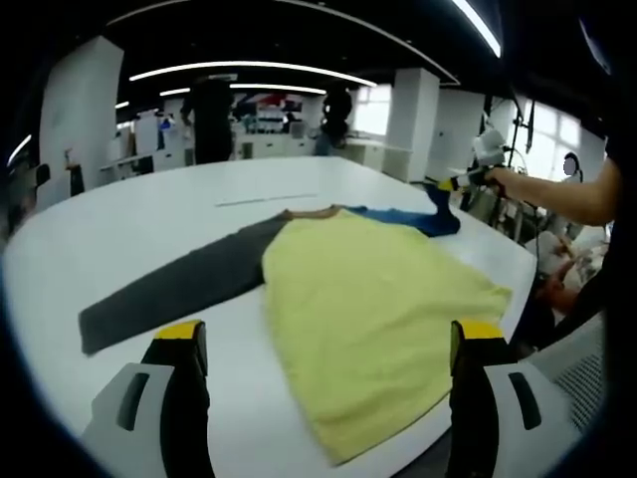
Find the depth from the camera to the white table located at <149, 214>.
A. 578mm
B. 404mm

B

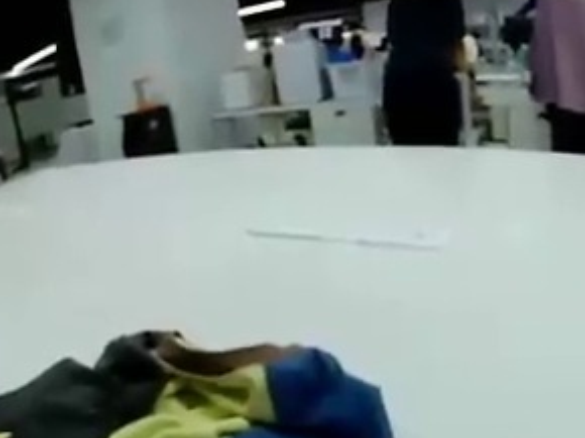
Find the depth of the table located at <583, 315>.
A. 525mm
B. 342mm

B

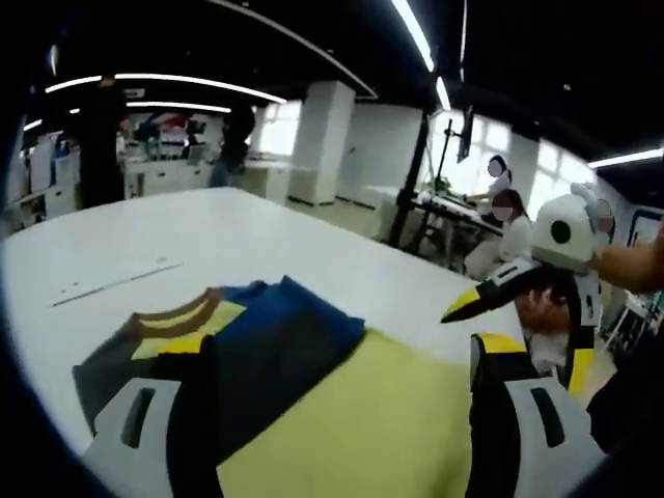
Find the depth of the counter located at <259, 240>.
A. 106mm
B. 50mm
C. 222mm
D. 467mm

D

